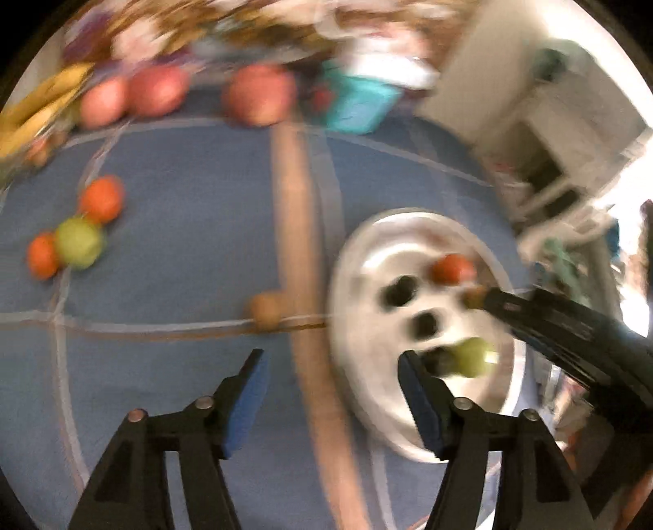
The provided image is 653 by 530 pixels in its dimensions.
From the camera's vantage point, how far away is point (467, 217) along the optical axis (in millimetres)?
330

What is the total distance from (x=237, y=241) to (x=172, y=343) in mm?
90

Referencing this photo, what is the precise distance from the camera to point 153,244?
156 mm

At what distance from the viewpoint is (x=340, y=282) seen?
170 mm

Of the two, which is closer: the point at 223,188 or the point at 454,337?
the point at 223,188

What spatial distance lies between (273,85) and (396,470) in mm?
381

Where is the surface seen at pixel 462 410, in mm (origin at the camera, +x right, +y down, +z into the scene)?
(43, 41, 66)

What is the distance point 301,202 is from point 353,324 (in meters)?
0.115

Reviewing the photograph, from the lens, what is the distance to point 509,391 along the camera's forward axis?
0.201 m

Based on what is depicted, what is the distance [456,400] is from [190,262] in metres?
0.181

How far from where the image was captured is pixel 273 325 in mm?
160

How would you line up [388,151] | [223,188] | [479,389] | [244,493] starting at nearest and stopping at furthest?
[244,493], [223,188], [479,389], [388,151]

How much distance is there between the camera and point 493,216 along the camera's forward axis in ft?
1.242

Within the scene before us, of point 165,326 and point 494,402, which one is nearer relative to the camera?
point 165,326

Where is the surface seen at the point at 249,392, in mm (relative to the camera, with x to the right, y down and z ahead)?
(-30, 40, 85)

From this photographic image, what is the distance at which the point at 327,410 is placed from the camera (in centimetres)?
16.6

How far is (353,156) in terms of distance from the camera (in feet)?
0.886

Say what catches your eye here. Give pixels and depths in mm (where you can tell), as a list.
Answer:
- green fruit [78,243]
- brown kiwi [265,307]: 156 mm
